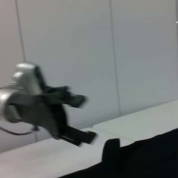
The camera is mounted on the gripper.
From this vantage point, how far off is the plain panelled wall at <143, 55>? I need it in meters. 1.067 m.
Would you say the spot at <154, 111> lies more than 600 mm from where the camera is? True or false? True.
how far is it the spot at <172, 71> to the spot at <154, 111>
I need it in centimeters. 26.6 cm.
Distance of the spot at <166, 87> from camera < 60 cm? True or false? False.
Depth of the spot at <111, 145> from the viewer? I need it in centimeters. 52.0 cm.
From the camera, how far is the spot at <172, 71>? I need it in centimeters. 115.9 cm.
